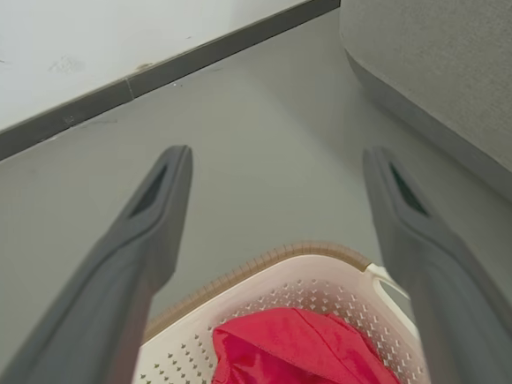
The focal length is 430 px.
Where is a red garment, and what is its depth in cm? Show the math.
Location: (300, 364)
Edges: (216, 367), (385, 367)
Apparent size = 385 - 216 = 169 px
Physical size ~ 13.8 cm
Distance = focal length * physical size / apparent size = 430 * 13.8 / 169 = 35.1 cm
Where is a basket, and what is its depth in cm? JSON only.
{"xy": [320, 278], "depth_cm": 39.4}
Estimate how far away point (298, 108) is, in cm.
73.9
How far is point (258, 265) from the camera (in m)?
0.36
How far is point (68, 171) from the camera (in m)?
0.65
